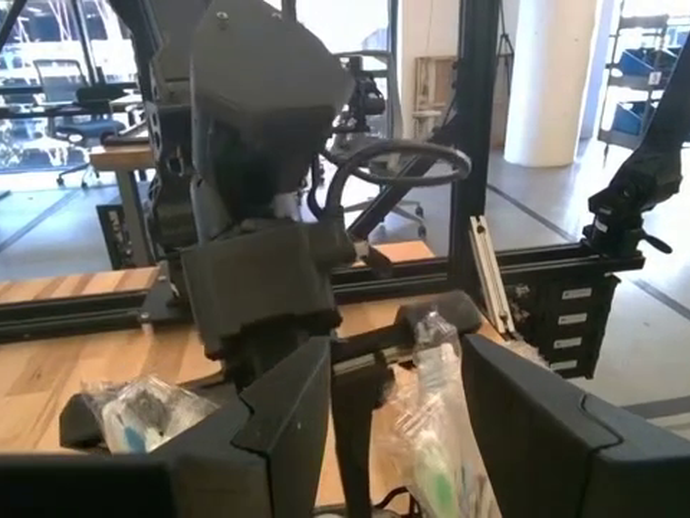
Work out how far point (x=684, y=360) is from the camera's viewpoint.
a) 3.4 feet
b) 5.8 feet
Answer: b
Work out how far point (x=467, y=235) is from the camera's viewpoint.
a) 1.2 feet
b) 3.4 feet
c) 2.0 feet
Answer: c
Work out how far point (x=222, y=302) is from the camera's viewpoint.
a) 0.5 feet
b) 0.9 feet
Answer: a
Work out how far point (x=178, y=292) is from the camera's viewpoint.
a) 1.9 feet
b) 1.3 feet
c) 0.9 feet
d) 0.6 feet
Answer: a
Work out how far point (x=677, y=403) is from the camera's viewpoint.
a) 5.2 feet
b) 3.1 feet
Answer: a
Work out how far point (x=574, y=69) is from the camera's viewpoint.
a) 24.7 feet
b) 12.1 feet
Answer: b
